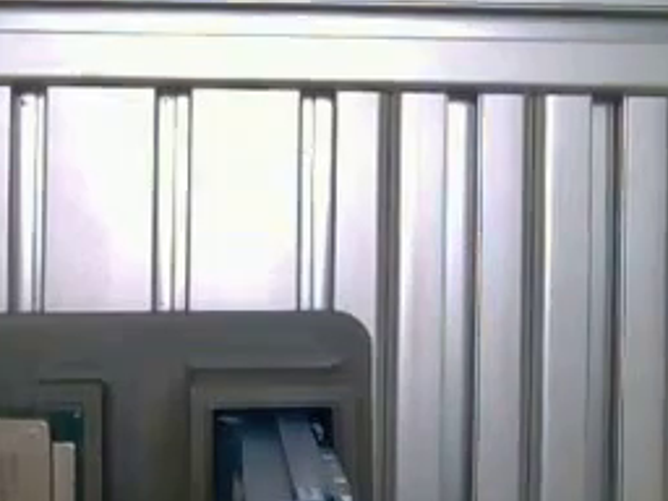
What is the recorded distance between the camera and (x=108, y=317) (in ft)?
0.88

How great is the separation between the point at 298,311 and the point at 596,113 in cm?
9.9

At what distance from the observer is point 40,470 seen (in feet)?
0.82

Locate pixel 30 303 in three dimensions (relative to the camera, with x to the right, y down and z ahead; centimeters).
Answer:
(-8.2, 1.5, 27.1)

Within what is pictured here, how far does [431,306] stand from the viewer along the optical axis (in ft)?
0.93

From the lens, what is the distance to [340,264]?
0.924ft

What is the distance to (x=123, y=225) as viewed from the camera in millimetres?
275

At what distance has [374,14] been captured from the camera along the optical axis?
28.5cm

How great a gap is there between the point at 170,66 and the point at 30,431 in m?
0.10

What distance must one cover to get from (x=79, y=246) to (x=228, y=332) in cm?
4.7

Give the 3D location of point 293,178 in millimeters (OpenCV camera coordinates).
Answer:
(-11, -20, 281)

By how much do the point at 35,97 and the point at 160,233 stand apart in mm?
51

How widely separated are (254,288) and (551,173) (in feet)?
0.29

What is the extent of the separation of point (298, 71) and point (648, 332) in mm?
120

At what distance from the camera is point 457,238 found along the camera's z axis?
0.29 m

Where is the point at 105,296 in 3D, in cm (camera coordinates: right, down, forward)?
(-6.2, 1.2, 27.3)

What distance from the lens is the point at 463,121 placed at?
11.31 inches

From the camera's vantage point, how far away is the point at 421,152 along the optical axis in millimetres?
285
